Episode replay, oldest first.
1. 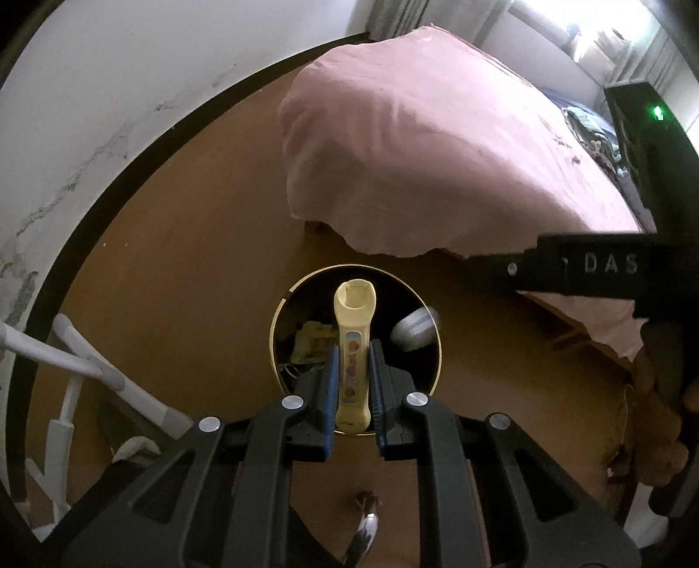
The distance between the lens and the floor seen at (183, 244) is 585 millimeters.
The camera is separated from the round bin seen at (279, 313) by 338 millimeters.
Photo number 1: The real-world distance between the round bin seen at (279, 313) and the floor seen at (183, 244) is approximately 438 millimeters.
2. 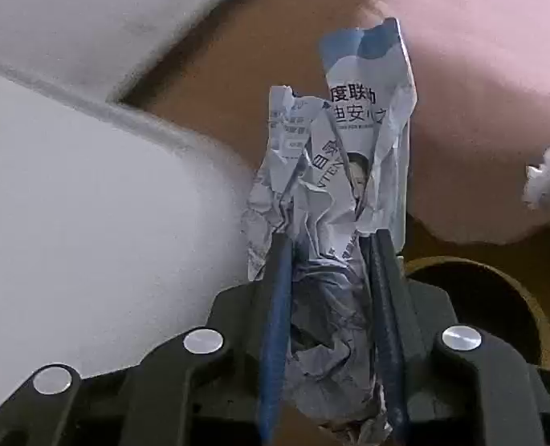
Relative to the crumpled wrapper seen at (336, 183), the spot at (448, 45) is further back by 470 millimeters.
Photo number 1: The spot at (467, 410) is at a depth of 597 millimeters.
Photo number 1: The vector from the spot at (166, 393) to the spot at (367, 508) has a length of 477 millimeters.
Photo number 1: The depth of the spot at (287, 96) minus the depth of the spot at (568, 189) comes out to -112 millimeters.
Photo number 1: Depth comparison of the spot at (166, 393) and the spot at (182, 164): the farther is the spot at (182, 164).
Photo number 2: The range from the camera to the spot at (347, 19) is 1346 millimeters.
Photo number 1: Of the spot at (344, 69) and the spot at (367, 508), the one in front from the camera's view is the spot at (344, 69).
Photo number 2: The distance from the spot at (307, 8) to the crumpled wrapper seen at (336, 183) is 1393 millimeters.
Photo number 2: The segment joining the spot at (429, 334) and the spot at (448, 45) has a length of 614 millimeters.
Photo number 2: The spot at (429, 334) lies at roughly 84 millimeters from the camera.
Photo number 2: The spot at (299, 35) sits 1302 millimeters from the camera.
